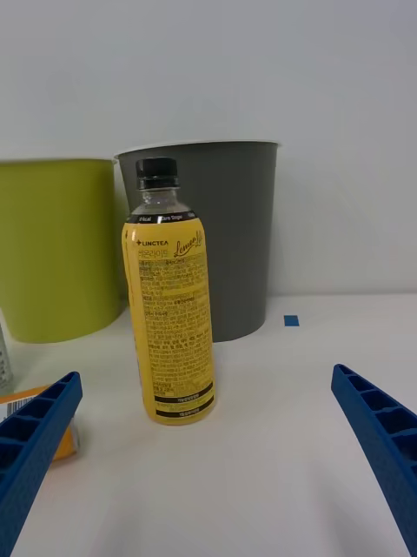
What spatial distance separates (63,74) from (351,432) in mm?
585

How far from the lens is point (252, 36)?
1.509 ft

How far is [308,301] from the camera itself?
53.4cm

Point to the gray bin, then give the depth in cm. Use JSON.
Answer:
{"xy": [231, 236], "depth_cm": 37.9}

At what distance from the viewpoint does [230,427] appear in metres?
0.270

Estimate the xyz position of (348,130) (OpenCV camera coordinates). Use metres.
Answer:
(0.202, -0.212, 0.483)

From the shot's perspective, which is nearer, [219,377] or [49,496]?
[49,496]

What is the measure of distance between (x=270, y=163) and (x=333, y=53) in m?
0.209

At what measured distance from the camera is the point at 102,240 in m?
0.459

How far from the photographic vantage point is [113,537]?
190mm

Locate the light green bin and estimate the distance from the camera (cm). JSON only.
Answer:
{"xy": [57, 247], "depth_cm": 41.5}

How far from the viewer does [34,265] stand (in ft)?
1.351

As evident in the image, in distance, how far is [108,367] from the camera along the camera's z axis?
1.229 feet

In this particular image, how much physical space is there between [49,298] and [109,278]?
0.086 metres

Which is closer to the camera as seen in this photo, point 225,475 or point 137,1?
point 225,475

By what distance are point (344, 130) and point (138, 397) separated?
446 mm

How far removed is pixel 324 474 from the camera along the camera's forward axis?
22.1cm

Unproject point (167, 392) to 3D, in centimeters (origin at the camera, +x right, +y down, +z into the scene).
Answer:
(-3.1, 8.9, 26.5)

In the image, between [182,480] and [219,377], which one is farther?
[219,377]
